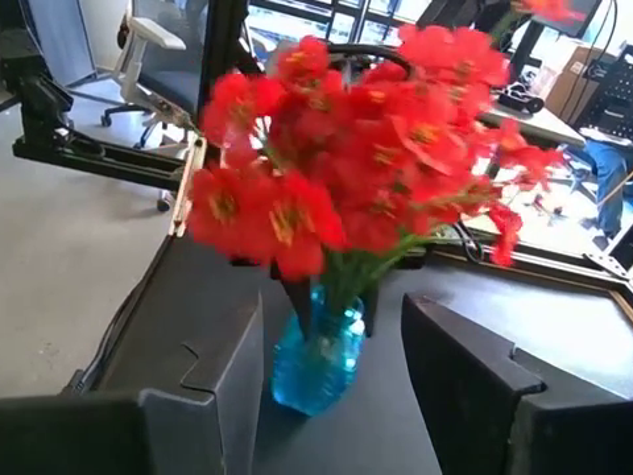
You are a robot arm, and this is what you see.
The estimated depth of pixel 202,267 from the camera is 53.3 cm.
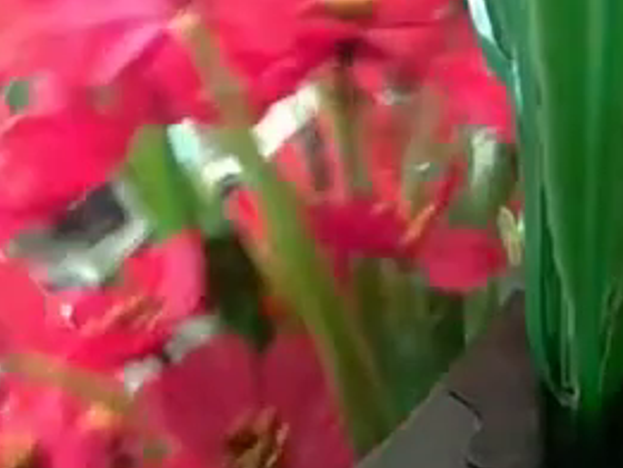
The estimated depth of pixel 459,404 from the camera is 7.0 cm.
